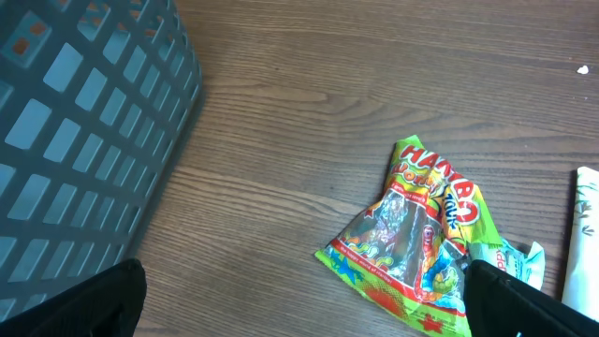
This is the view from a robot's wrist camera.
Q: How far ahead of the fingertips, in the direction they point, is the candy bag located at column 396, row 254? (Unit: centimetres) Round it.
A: ~14 centimetres
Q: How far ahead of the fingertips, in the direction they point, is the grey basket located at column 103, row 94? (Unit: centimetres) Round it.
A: ~13 centimetres
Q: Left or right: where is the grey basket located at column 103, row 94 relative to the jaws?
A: Left
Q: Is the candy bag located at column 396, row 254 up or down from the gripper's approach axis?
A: Down
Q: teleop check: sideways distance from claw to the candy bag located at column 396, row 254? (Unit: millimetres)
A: 84 millimetres to the right
